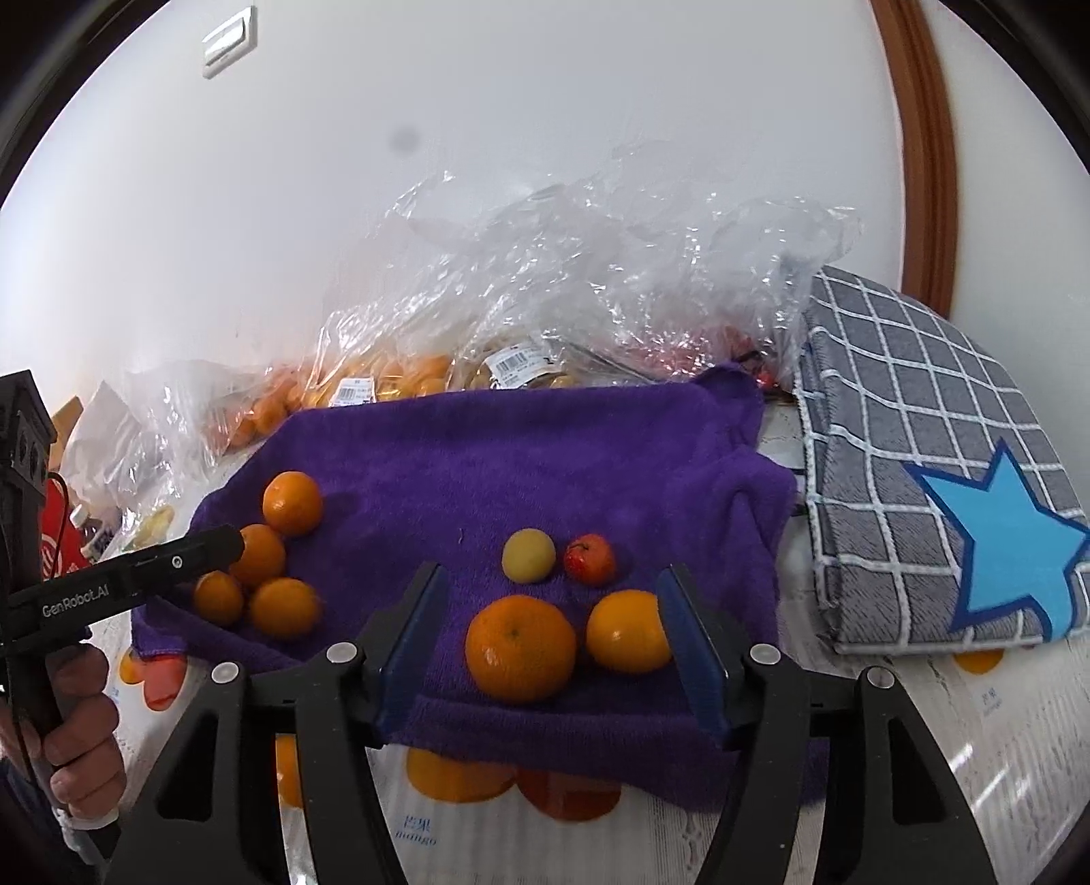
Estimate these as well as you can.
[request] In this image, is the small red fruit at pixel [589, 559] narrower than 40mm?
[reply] yes
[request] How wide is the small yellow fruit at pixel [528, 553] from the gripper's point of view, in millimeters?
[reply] Best guess: 25mm.
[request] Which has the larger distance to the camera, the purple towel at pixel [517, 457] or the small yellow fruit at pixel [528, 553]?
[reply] It's the purple towel.
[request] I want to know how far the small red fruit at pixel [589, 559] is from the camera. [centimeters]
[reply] Maybe 17.7cm.
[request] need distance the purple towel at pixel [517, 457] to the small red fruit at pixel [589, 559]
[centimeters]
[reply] approx 11.1cm
